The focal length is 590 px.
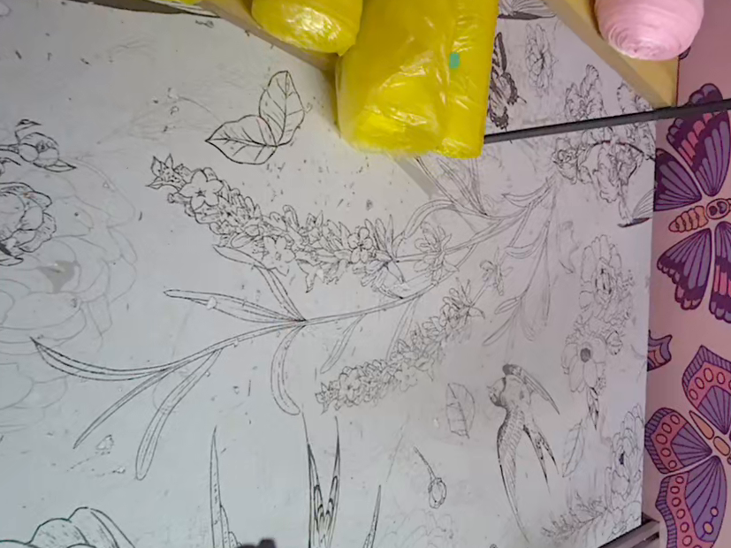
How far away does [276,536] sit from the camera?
371mm

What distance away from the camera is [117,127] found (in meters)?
0.313

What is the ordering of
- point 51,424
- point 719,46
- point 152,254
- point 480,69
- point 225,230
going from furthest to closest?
point 719,46, point 480,69, point 225,230, point 152,254, point 51,424

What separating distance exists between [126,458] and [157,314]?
0.209ft

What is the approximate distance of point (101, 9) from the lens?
308 mm

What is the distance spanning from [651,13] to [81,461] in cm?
31.7

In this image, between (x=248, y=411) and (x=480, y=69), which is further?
(x=480, y=69)

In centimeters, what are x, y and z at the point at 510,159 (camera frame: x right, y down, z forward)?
(13.0, -9.6, 51.6)

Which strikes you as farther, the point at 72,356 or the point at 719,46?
the point at 719,46

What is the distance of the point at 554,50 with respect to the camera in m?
0.562

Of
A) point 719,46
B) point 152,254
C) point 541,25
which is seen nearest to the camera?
point 152,254

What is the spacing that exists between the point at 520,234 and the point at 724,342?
0.374 meters

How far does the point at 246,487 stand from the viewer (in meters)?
0.359

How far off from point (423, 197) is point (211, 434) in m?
0.205

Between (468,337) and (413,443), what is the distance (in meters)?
0.090

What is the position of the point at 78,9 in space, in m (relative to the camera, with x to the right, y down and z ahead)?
(-0.123, -0.112, 0.302)

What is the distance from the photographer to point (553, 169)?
22.16 inches

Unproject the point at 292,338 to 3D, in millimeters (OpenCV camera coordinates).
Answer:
(-38, 35, 375)

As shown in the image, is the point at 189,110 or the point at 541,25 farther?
the point at 541,25

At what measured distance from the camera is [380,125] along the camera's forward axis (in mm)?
354

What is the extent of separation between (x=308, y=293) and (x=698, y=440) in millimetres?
591

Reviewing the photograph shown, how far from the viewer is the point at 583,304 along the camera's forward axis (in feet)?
1.976

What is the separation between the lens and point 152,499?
1.074 ft
